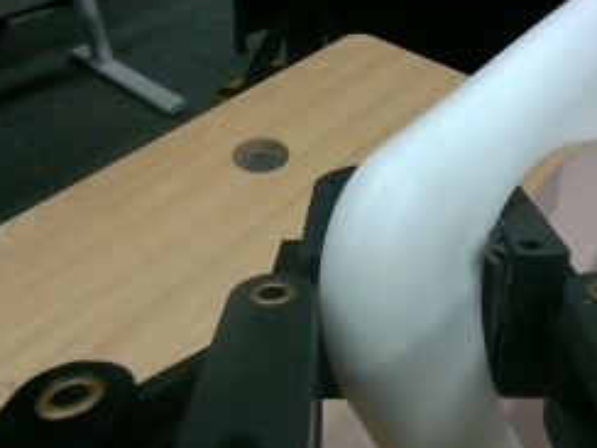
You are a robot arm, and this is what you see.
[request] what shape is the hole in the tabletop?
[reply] Round
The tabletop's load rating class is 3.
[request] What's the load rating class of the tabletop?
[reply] Class 3
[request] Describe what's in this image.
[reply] A black gripper is holding a smooth, curved white object in front of a light wood-grain tabletop with a hole in it, with dark carpet beyond.
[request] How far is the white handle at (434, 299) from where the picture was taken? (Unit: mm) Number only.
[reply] 82
